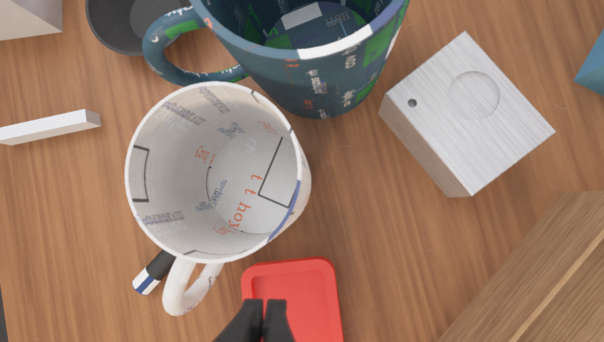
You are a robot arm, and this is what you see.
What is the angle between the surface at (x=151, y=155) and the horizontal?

88 degrees

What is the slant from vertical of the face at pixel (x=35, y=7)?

0 degrees

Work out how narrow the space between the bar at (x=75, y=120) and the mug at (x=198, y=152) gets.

9 cm

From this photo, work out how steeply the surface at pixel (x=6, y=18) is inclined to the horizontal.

90 degrees

